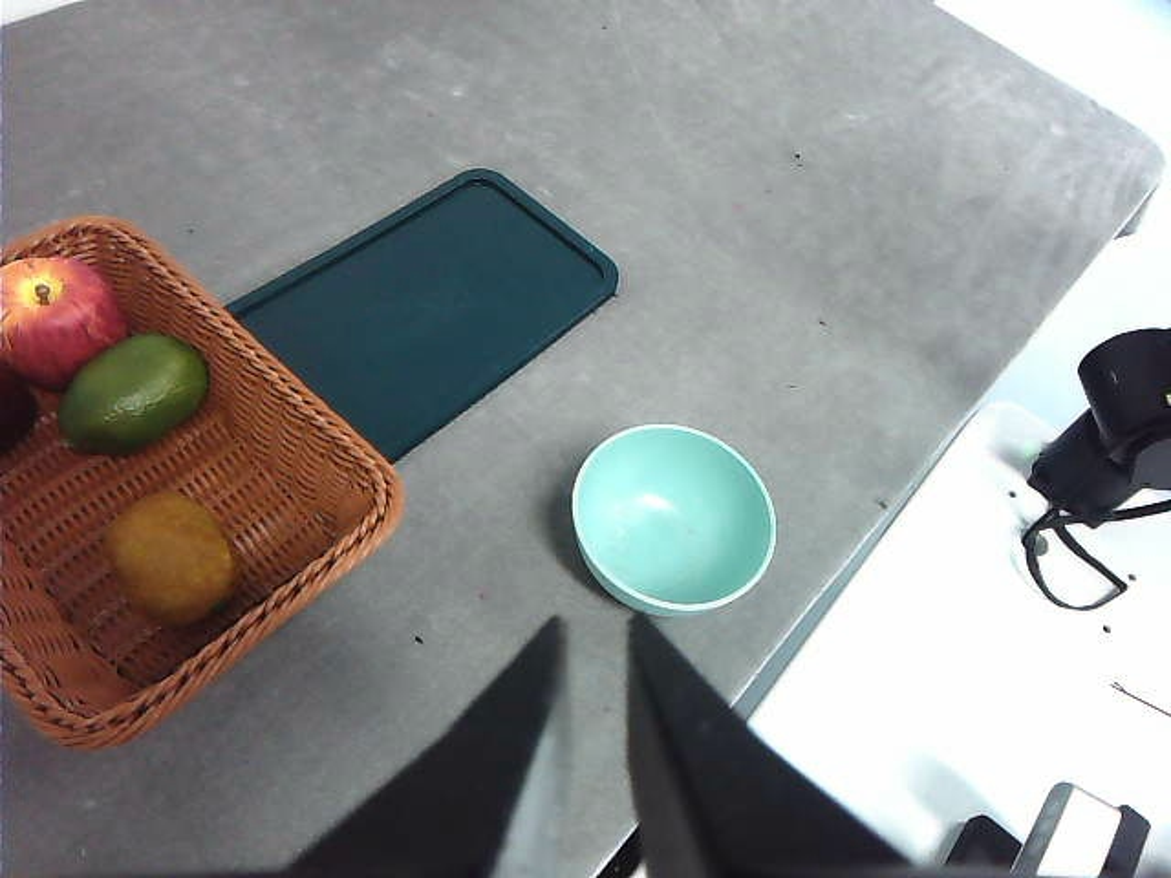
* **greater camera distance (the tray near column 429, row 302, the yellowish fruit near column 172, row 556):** The tray
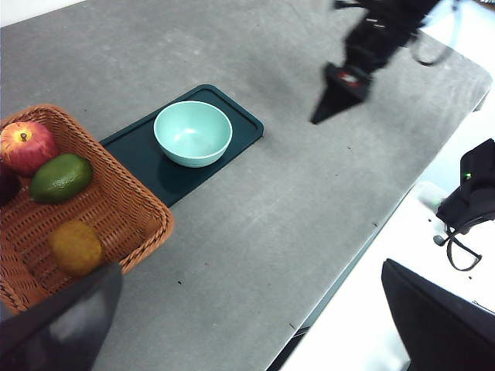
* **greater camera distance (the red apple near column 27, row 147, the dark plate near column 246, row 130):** The dark plate
